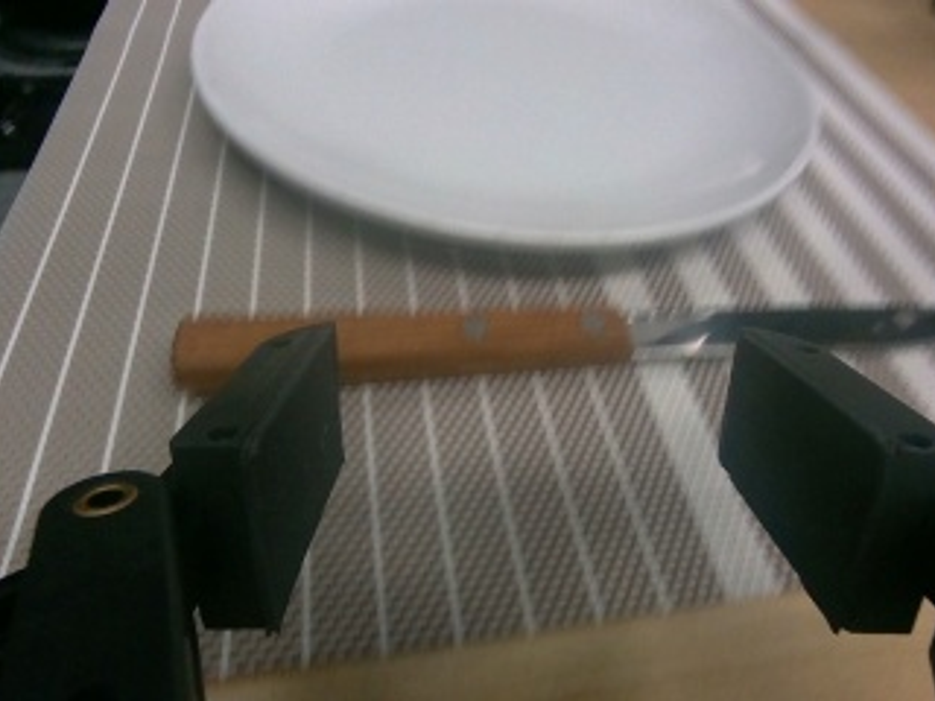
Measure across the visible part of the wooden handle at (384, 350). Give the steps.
True size ≈ 9.7 cm
Edge pixels: (173, 357), (629, 343)
Apparent size = √((629 − 173)² + (357 − 343)²) = 456 px
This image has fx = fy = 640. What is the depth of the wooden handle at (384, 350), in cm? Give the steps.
Depth = focal length × true size ÷ apparent size = 640 × 9.7 ÷ 456 = 13.6 cm
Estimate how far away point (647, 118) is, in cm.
21.9
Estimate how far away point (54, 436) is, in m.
0.127
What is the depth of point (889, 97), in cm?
25.1
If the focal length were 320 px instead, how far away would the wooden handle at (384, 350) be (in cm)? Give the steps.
Depth = focal length × true size ÷ apparent size = 320 × 9.7 ÷ 456 = 6.8 cm
